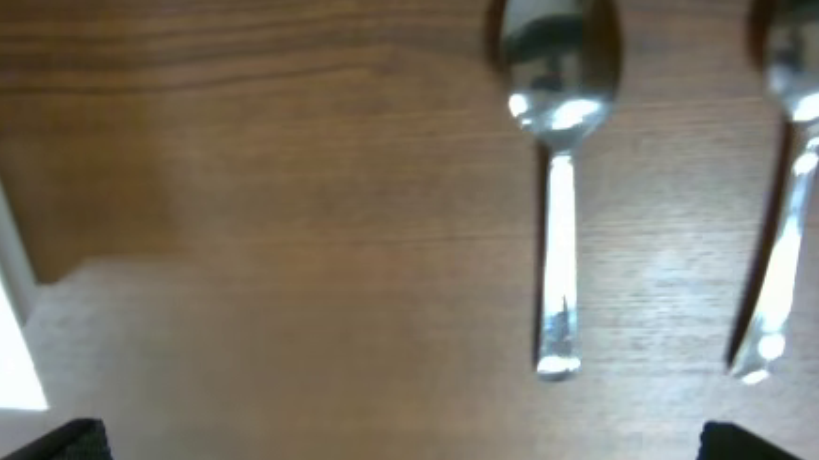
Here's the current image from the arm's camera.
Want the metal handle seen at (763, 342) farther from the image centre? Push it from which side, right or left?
left
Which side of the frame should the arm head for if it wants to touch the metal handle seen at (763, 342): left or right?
right
